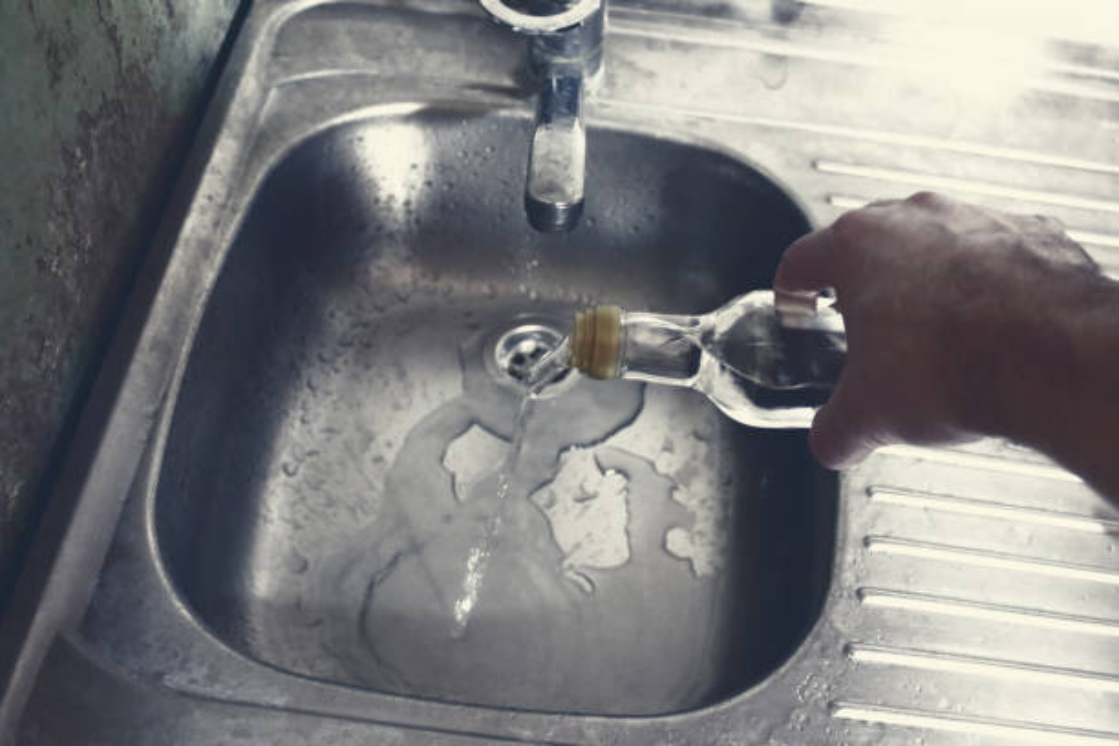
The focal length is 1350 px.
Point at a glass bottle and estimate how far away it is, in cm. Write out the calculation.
Pixel: (724, 353)
Endpoints: (571, 339), (841, 364)
Size in pixels = sqrt((841 - 571)^2 + (364 - 339)^2) = 271 px
True size ≈ 13.0 cm
Distance = focal length * true size / size in pixels = 1350 * 13.0 / 271 = 64.8 cm
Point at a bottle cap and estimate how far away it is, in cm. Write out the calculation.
Pixel: (596, 342)
Endpoints: (593, 377), (600, 306)
Size in pixels = sqrt((600 - 593)^2 + (377 - 306)^2) = 71 px
True size ≈ 3.1 cm
Distance = focal length * true size / size in pixels = 1350 * 3.1 / 71 = 58.9 cm
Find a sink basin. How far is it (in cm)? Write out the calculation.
Pixel: (428, 414)
Endpoints: (209, 298), (823, 595)
Size in pixels = sqrt((823 - 209)^2 + (595 - 298)^2) = 682 px
True size ≈ 37.3 cm
Distance = focal length * true size / size in pixels = 1350 * 37.3 / 682 = 73.8 cm
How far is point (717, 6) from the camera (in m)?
0.784
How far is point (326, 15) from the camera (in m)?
0.767
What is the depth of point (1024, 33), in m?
0.797
